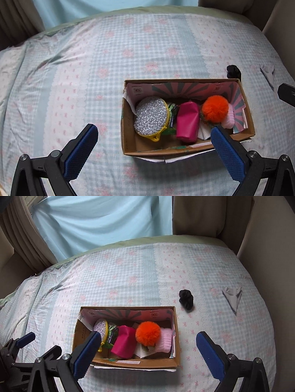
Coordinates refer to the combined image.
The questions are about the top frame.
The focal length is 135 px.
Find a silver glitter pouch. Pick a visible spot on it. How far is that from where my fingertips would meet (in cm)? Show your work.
Where the fingertips would meet: pixel (155, 122), depth ≈ 13.1 cm
Silver glitter pouch: pixel (151, 116), depth ≈ 33.2 cm
Ahead = object depth - fingertip depth = 33.2 - 13.1 = 20.1 cm
Right of the fingertips ≈ -0.8 cm
Down from the fingertips ≈ 3.7 cm
Straight-line distance = √(ahead² + right² + down²) = √(20.1² + (-0.8)² + 3.7²) = 20.5 cm
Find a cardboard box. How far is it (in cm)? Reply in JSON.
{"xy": [129, 128], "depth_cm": 30.1}
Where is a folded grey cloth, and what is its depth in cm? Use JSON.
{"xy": [268, 75], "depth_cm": 45.0}
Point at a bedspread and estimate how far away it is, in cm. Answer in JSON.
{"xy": [68, 89], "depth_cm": 42.3}
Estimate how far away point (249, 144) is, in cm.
33.0
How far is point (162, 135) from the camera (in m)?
0.353
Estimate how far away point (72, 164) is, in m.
0.066
